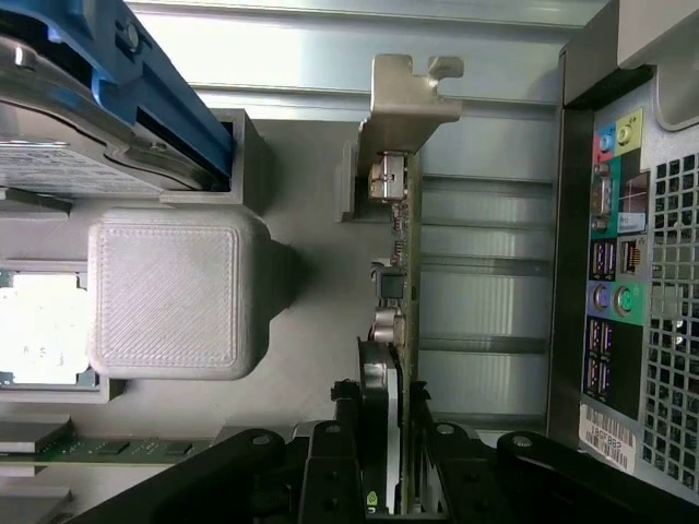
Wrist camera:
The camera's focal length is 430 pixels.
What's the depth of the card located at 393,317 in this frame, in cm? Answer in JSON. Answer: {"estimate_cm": 14.8}
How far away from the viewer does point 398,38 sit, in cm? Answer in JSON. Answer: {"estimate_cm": 21.7}
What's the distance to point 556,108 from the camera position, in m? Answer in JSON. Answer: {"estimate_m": 0.217}
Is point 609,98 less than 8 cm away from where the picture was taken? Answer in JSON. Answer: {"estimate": false}
